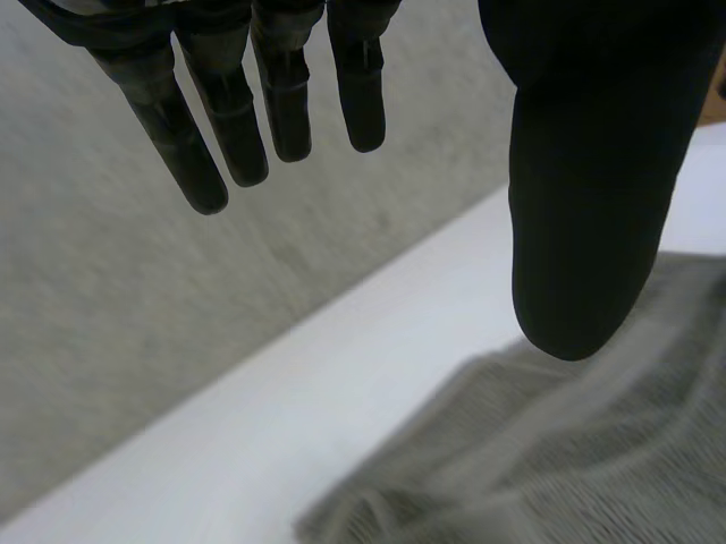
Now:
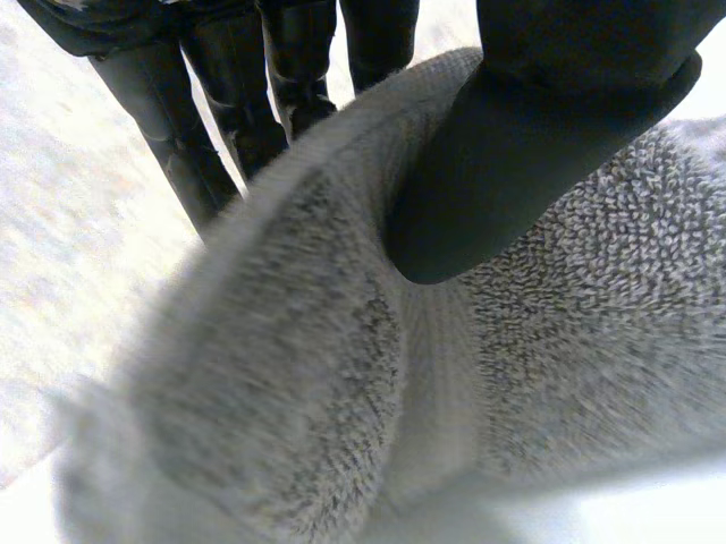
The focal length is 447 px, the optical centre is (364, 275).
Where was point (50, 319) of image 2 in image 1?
[65, 366]
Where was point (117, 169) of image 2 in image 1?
[144, 235]
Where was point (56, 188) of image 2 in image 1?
[88, 249]
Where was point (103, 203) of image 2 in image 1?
[128, 264]
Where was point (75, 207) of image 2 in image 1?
[103, 267]
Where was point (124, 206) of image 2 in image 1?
[146, 268]
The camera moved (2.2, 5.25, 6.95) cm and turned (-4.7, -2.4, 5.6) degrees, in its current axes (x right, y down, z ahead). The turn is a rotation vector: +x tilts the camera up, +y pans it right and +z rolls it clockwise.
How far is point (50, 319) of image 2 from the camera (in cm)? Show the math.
In image 1: (65, 366)
Lens distortion: small
With the camera's turn undone = (65, 366) rotated by (4.7, 2.4, -5.6) degrees = (104, 353)
Disparity in x = 104 - 50 = 54 px
Pixels from centre = 104 - 364 = -260 px
Depth = (focal length × move right - pixels from centre × move ahead) / disparity = (447 × 2.2 - (-260) × 6.95) / 54 = (983.4 - (-1807)) / 54 = 2790.4 / 54 = 51.7 cm
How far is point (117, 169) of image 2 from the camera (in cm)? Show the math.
In image 1: (144, 235)
Lens distortion: small
With the camera's turn undone = (144, 235) rotated by (4.7, 2.4, -5.6) degrees = (160, 220)
Disparity in y = 220 - 169 = 51 px
Pixels from centre = 220 - 275 = -55 px
Depth = (focal length × move down - pixels from centre × move ahead) / disparity = (447 × 5.25 - (-55) × 6.95) / 51 = (2346.75 - (-382.25)) / 51 = 2729 / 51 = 53.5 cm
